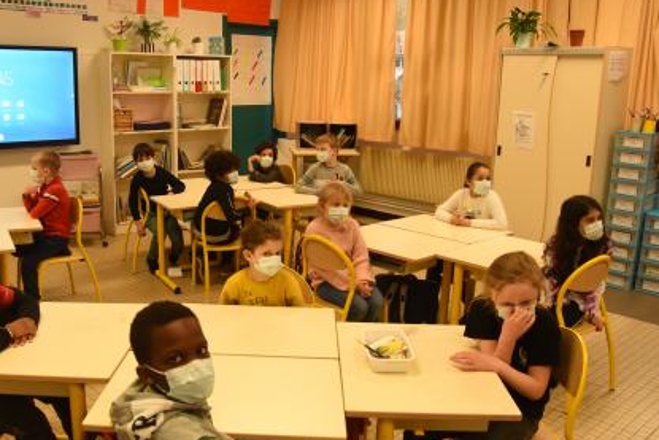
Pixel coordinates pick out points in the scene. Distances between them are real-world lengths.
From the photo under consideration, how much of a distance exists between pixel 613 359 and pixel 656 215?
1.92 m

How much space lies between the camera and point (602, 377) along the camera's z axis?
3797 millimetres

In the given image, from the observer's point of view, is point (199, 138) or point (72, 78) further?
point (199, 138)

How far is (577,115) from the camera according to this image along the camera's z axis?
205 inches

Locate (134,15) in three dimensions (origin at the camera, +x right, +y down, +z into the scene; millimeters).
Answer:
(-1919, -2013, 6472)

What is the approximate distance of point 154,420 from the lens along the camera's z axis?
54.8 inches

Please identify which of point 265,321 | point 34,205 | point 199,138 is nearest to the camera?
point 265,321

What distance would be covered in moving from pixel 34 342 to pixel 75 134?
14.4ft

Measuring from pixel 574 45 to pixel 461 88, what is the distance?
1.25 meters

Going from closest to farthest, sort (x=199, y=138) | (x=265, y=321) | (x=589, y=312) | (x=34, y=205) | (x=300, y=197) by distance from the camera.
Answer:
(x=265, y=321), (x=589, y=312), (x=34, y=205), (x=300, y=197), (x=199, y=138)

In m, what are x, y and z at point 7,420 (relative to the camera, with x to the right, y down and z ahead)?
(-1.06, 0.66, 2.11)

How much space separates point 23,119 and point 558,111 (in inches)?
177

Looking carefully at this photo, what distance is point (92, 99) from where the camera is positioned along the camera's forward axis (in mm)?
6296

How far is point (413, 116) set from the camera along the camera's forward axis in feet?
22.1

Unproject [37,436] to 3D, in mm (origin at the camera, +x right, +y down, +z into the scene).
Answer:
(-964, 714, 2127)

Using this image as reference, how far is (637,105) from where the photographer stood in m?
5.25

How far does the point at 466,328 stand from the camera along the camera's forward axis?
7.89 feet

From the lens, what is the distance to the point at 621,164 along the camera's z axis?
5197mm

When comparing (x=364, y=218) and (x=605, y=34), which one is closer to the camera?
(x=605, y=34)

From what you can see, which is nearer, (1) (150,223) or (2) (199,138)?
(1) (150,223)

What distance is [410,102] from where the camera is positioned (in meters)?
6.75

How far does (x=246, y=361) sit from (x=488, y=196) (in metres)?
2.65

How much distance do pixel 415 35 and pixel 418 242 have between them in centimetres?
340
